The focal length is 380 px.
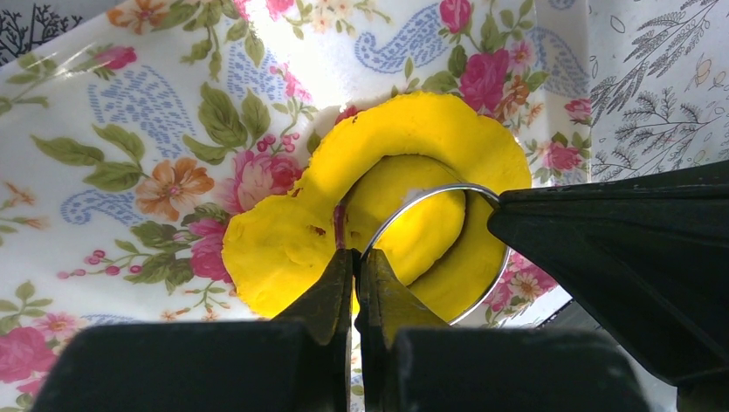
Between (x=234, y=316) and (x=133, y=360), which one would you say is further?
(x=234, y=316)

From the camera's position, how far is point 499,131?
15.5 centimetres

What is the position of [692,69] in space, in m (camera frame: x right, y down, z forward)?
(0.175, -0.073, 0.197)

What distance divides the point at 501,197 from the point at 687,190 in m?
0.05

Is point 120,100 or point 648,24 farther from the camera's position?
point 648,24

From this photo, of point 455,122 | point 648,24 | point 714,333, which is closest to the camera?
point 714,333

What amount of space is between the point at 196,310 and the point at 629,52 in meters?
0.23

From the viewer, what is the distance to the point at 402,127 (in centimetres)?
13.8

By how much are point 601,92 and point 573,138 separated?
0.03 m

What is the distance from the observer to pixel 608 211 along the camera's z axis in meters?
0.11

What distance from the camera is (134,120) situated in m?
0.11

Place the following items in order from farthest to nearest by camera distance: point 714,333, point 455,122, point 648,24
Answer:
1. point 648,24
2. point 455,122
3. point 714,333

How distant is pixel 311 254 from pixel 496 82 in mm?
101

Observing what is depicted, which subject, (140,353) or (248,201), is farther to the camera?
(248,201)

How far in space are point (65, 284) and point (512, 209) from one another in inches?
6.30

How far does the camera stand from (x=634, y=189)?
11.4 centimetres

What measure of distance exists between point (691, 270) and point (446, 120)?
0.09 metres

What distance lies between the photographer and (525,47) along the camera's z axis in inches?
5.86

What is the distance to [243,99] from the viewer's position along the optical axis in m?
0.12

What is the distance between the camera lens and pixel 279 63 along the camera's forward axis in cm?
11.9

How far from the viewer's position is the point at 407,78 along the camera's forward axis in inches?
5.38

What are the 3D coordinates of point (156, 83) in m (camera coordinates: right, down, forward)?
(-0.061, -0.036, 0.110)

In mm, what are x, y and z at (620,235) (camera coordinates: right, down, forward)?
(77, 9, 111)
